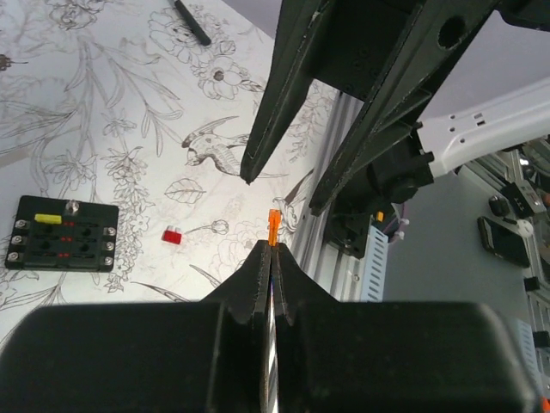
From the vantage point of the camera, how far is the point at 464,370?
0.099 ft

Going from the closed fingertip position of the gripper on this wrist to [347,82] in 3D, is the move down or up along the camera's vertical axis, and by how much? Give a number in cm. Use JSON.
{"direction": "up", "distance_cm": 8.4}

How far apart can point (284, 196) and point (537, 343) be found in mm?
584

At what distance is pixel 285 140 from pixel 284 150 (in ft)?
0.063

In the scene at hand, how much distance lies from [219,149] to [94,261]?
216 mm

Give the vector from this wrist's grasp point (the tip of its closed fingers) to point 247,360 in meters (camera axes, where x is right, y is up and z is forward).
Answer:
(0.002, -0.006, -0.097)

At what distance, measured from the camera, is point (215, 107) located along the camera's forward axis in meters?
0.482

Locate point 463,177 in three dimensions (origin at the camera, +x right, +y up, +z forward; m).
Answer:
(0.422, 0.067, 0.749)

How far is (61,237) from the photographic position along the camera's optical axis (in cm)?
30.1

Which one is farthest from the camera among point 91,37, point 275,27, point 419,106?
point 275,27

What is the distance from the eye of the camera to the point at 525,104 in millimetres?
369

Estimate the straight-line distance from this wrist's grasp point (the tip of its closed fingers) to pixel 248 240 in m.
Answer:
0.274

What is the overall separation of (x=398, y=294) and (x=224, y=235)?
284 millimetres

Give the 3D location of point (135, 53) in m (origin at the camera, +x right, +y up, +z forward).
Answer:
(-0.189, 0.207, 0.449)

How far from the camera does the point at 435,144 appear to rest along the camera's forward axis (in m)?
0.402

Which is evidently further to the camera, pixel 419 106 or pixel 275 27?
pixel 275 27

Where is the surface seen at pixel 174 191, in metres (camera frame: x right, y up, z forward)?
(-0.120, 0.019, 0.397)

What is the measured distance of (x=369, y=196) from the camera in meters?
0.476

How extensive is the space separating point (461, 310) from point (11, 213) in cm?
37.8

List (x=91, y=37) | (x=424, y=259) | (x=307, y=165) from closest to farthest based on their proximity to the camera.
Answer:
(x=91, y=37) < (x=307, y=165) < (x=424, y=259)

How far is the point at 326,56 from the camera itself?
0.169m

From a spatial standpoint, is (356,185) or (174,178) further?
(356,185)

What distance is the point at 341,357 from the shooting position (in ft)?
0.101

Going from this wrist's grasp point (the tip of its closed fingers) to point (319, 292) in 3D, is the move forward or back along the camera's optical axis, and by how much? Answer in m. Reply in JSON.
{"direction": "back", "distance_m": 0.060}

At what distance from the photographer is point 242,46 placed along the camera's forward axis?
0.565 meters

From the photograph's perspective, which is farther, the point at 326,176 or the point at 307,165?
the point at 307,165

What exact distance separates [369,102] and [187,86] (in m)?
0.403
